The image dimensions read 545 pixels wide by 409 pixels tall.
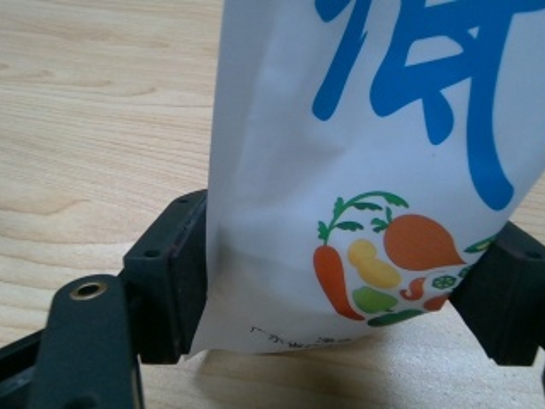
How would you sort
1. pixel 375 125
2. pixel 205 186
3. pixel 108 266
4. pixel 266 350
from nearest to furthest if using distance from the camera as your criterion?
pixel 375 125 < pixel 266 350 < pixel 108 266 < pixel 205 186

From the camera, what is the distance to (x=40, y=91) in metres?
0.245

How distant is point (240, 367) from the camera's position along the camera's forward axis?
12.5 cm

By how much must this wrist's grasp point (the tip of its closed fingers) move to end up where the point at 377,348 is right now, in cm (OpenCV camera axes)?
(2.1, 4.1, 1.4)

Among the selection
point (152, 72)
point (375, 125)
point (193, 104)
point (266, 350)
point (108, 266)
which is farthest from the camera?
point (152, 72)

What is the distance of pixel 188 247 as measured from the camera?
0.268 feet

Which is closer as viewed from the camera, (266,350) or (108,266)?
(266,350)

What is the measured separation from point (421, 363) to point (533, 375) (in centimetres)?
3.7

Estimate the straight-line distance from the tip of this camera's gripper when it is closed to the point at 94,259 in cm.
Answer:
10.0

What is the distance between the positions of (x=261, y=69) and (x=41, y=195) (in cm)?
16.4

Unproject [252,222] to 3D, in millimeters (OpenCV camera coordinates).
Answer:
(-4, 4, 79)

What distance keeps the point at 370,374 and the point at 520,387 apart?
0.048 m

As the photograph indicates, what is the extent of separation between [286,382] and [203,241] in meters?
0.061

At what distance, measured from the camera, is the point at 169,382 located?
12.3 cm

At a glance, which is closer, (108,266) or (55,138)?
(108,266)

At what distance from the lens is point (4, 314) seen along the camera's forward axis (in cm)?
14.2

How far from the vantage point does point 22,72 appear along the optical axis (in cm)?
26.2

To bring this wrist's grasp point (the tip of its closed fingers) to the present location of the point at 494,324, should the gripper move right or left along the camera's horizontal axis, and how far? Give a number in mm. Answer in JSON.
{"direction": "right", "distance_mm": 32}

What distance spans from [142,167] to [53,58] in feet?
0.492

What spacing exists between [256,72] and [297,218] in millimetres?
29

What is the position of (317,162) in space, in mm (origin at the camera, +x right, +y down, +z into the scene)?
(8, -8, 68)

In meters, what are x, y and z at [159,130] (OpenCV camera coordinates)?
(-0.064, -0.042, 0.213)

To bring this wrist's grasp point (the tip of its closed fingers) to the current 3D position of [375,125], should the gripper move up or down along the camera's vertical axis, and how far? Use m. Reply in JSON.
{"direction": "up", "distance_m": 0.022}

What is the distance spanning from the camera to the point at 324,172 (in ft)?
0.225

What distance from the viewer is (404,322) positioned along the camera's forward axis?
5.18 inches

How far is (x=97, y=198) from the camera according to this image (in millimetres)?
180

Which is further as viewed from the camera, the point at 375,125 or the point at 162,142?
the point at 162,142
